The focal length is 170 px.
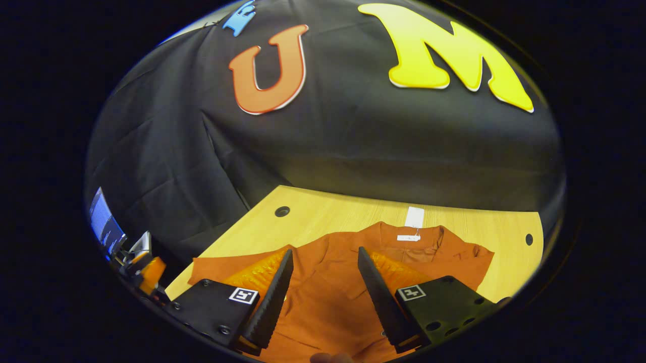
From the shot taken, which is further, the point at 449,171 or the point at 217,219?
the point at 217,219

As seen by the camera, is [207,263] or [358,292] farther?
[207,263]

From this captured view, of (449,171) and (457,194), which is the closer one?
(449,171)

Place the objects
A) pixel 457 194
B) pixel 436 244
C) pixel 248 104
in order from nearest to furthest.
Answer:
pixel 436 244, pixel 457 194, pixel 248 104

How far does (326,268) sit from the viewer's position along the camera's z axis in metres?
0.315

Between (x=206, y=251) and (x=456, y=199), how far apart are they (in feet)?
2.742

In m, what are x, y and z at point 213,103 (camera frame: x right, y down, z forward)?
(-0.426, -0.361, 0.436)

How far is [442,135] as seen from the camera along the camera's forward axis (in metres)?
0.245

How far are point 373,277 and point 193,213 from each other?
0.923m

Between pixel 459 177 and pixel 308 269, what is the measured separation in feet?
1.419

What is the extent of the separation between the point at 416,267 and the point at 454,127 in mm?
328

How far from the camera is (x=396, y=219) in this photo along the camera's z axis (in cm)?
40.7

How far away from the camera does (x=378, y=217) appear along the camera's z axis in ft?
1.418

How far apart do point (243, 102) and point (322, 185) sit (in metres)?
0.410

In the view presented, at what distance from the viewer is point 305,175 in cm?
53.7

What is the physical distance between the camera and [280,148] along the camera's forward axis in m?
0.461

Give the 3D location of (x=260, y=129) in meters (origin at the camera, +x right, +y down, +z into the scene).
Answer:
(-0.191, -0.193, 0.438)

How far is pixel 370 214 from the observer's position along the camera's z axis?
44.9 cm

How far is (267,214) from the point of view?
0.531m

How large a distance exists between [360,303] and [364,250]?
0.209 metres

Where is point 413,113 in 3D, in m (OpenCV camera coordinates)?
(0.171, -0.158, 0.249)

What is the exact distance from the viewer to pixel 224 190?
65.1 cm

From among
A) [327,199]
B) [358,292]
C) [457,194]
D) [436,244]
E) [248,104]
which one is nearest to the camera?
[358,292]
